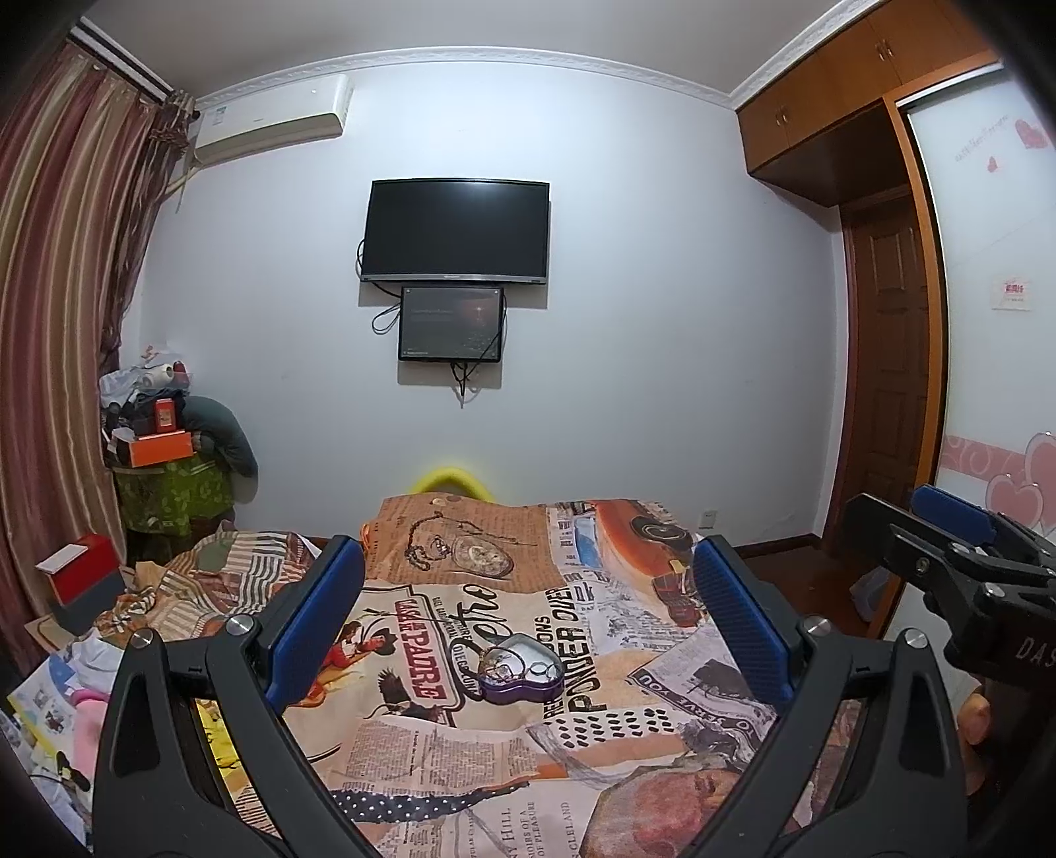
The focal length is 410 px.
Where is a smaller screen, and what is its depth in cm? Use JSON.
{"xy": [453, 324], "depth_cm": 148.5}
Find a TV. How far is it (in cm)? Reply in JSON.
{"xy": [459, 231], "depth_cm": 143.6}
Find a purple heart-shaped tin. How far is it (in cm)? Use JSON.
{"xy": [522, 670], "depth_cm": 42.1}
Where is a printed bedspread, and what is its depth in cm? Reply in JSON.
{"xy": [462, 740], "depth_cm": 32.2}
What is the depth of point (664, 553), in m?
0.848
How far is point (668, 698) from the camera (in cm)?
36.2
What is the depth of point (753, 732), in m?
0.282
